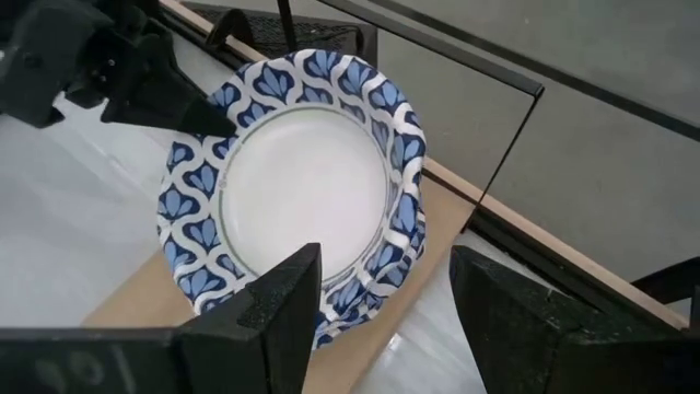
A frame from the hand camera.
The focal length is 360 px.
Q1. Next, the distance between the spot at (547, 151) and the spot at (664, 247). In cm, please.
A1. 49.8 cm

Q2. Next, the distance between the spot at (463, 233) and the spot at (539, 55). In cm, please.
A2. 167.0 cm

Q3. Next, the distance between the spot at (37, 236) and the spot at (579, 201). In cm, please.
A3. 145.7 cm

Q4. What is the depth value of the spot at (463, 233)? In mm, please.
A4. 342 mm

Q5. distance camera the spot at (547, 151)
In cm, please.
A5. 138.2 cm

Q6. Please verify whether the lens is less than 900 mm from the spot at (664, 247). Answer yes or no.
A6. no

